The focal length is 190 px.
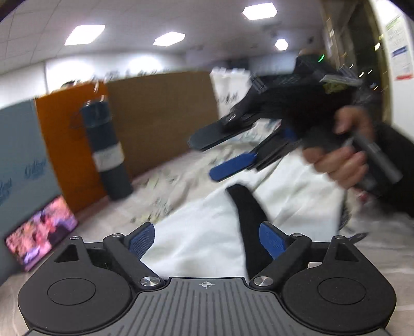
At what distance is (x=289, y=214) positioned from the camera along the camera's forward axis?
0.758ft

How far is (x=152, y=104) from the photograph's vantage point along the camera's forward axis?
0.52m

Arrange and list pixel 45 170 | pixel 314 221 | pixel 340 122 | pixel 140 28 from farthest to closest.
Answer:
pixel 140 28
pixel 45 170
pixel 314 221
pixel 340 122

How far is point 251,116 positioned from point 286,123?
0.167ft

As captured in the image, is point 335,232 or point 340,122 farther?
point 335,232

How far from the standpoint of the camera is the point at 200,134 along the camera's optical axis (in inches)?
5.99

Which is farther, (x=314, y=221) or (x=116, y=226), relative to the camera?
(x=116, y=226)

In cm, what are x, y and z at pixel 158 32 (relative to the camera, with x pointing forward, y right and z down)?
(312.1, -107.4, -310.3)

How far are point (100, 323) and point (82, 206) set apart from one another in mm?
442

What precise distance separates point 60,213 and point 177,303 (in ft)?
1.21

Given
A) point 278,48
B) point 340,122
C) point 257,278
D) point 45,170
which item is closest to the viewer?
point 257,278

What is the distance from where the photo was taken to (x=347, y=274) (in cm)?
5.1

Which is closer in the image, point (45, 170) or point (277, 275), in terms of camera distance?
point (277, 275)

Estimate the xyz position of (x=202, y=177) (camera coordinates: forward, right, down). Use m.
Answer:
(0.374, -0.011, -0.003)

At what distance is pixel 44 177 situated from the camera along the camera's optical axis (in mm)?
271

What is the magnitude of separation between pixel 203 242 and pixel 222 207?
0.226 ft

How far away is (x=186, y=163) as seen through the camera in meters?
0.51

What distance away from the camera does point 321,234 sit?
0.18 m

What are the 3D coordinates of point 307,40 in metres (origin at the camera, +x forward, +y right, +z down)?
(3.679, 2.650, -3.697)

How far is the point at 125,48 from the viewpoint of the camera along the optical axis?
3.50 meters

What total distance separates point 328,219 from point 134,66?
506.7cm

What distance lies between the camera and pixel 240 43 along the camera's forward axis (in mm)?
4465

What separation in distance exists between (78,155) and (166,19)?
3741mm
